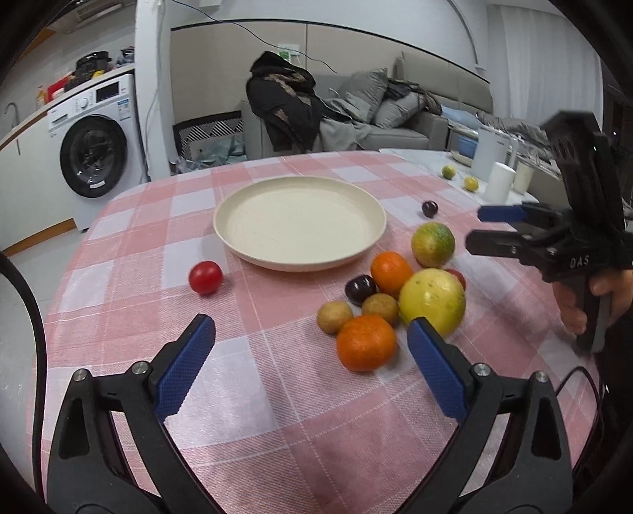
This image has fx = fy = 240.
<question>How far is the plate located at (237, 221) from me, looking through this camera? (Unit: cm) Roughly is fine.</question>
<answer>It's roughly 34 cm from the lens.</answer>
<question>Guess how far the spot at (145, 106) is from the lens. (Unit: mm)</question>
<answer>The spot at (145, 106) sits about 1019 mm away.</answer>
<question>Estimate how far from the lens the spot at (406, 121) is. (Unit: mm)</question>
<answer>1905 mm or so.</answer>
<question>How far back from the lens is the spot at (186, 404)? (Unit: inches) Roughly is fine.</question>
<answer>It's 6 in away.</answer>
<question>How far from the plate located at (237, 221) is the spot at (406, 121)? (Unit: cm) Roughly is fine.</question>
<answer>Roughly 217 cm in a straight line.</answer>
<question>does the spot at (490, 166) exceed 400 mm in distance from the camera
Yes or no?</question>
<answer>Yes.</answer>
